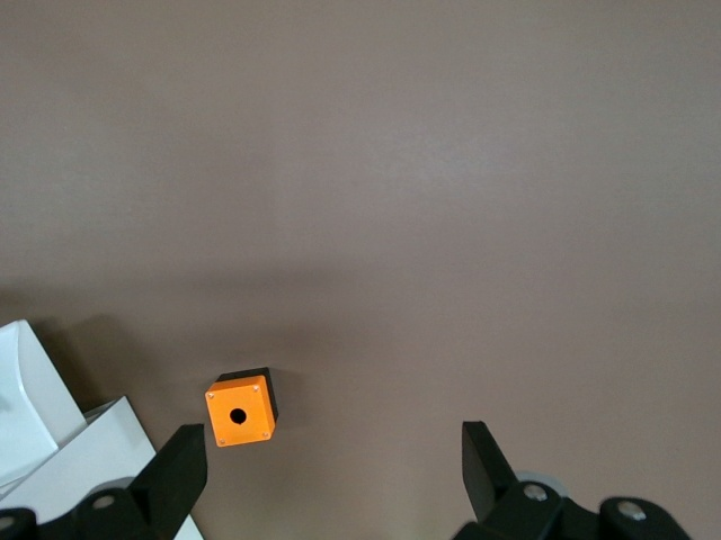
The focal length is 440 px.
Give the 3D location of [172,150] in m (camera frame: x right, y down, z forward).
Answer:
(-0.252, -0.161, 0.575)

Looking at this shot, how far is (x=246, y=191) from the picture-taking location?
583 millimetres

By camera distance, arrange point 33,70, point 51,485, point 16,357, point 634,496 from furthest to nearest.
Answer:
point 634,496, point 33,70, point 16,357, point 51,485

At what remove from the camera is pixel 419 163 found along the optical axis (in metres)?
0.578

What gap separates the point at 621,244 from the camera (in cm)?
59.5

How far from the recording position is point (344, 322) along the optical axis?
612mm

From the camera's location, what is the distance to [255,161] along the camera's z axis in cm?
57.7

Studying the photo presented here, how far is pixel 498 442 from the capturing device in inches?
25.21

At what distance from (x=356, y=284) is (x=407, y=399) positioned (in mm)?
186

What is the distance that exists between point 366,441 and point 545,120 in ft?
1.678

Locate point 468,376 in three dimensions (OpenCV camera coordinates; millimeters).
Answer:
(150, 150, 624)

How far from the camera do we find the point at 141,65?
1.831ft

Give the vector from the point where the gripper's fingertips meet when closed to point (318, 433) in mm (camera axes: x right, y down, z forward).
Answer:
(-55, 178, 474)

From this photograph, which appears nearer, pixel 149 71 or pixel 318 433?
pixel 149 71

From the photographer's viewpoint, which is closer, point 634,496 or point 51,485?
point 51,485

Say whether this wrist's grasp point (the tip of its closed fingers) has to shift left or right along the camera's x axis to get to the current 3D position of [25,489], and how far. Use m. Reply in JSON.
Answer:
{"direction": "left", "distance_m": 0.315}

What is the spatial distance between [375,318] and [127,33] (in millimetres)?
493

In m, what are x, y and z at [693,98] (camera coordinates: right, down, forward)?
(0.432, -0.227, 0.566)

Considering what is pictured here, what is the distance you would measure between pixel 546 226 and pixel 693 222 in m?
0.202

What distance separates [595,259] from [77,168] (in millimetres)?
714

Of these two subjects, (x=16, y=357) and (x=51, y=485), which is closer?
(x=51, y=485)

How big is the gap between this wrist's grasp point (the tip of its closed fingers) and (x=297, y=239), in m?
0.449

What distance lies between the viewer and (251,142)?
57.3 centimetres

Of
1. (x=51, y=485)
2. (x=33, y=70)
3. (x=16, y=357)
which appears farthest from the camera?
(x=33, y=70)

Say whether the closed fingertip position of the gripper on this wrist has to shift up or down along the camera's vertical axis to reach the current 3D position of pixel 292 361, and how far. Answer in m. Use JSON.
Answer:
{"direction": "down", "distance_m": 0.068}

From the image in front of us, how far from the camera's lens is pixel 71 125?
0.569 metres

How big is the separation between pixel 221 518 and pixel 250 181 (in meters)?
0.507
